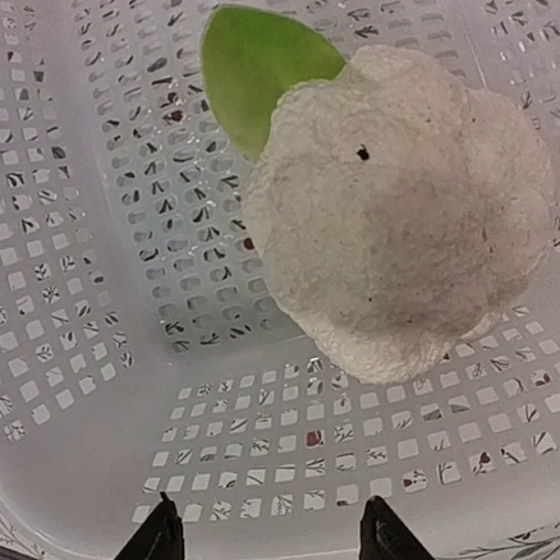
Q1. Which direction, right or left, would you tug the cauliflower to get it farther from the middle of the image?
A1. Right.

Q2. To push the cauliflower aside, should the gripper travel along the right or left part of the frame?
A2. Right.

